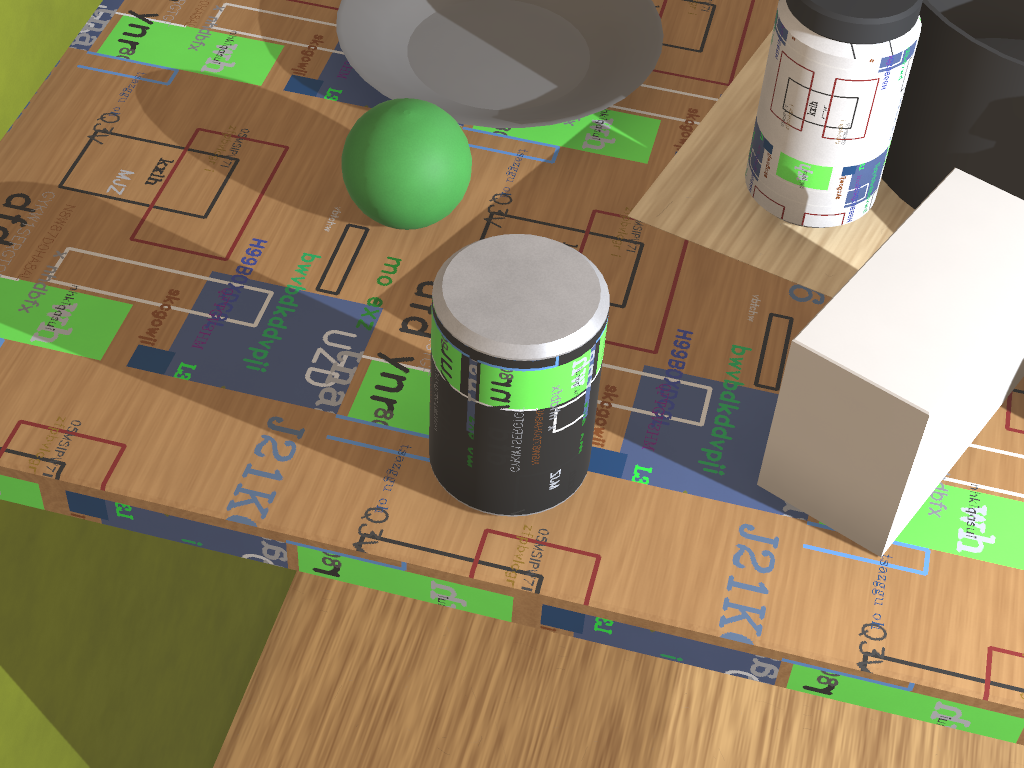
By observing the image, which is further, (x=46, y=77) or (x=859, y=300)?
(x=46, y=77)

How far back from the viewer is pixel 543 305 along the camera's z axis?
2.317 feet

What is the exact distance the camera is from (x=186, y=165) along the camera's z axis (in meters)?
0.92

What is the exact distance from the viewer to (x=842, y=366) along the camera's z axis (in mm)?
710

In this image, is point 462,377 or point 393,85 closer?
point 462,377

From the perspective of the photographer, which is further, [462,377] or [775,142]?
[775,142]

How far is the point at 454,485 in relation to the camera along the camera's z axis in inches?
30.11

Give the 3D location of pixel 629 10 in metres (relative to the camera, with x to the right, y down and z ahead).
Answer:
(0.069, -0.219, 1.007)

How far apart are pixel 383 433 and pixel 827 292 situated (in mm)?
245

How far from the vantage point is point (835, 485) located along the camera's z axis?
0.76m

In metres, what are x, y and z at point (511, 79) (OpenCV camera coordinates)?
(0.000, -0.174, 0.980)

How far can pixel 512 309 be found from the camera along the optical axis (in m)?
0.70

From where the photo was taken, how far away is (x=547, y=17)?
102.2 centimetres

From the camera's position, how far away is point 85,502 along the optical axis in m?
0.78

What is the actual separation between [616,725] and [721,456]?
3.131ft

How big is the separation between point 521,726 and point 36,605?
2.254 ft

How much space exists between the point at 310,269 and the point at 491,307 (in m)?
0.19
